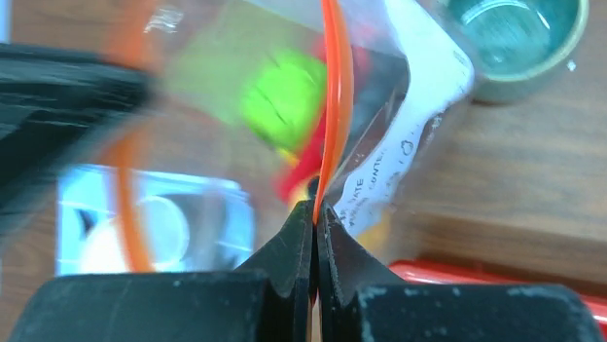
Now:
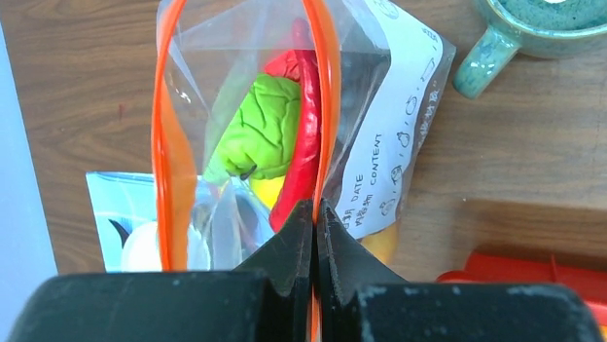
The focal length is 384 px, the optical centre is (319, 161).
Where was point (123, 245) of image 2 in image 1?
[84, 236]
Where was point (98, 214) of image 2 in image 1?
[65, 204]
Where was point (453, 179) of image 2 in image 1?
[406, 195]
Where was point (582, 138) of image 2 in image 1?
[505, 170]
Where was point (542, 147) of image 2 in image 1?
[476, 174]
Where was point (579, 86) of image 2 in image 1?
[505, 129]
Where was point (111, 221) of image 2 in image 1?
[79, 211]
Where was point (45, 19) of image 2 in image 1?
[56, 16]
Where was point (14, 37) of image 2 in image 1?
[18, 27]
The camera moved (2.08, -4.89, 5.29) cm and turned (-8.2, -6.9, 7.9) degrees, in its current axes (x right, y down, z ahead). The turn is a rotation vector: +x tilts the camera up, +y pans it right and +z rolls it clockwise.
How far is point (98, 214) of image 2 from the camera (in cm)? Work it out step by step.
Same point in image 1: (65, 204)
Lens distortion: small
With the camera's turn undone = (65, 204) rotated by (8.2, 6.9, -7.9) degrees = (133, 177)
Disparity in y = 177 - 214 = -37 px
Pixels from centre = 177 - 161 = 16 px
Depth = (focal length * move down - pixels from centre * move ahead) / disparity = (384 * (-4.89) - 16 * 5.29) / (-37) = (-1877.76 - 84.64) / (-37) = -1962.4 / (-37) = 53.0 cm
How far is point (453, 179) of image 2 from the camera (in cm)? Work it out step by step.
Same point in image 1: (406, 195)
Lens distortion: small
With the camera's turn undone = (406, 195) rotated by (8.2, 6.9, -7.9) degrees = (456, 124)
Disparity in y = 124 - 179 = -55 px
Pixels from centre = 124 - 161 = -37 px
Depth = (focal length * move down - pixels from centre * move ahead) / disparity = (384 * (-4.89) - (-37) * 5.29) / (-55) = (-1877.76 - (-195.73)) / (-55) = -1682.03 / (-55) = 30.6 cm
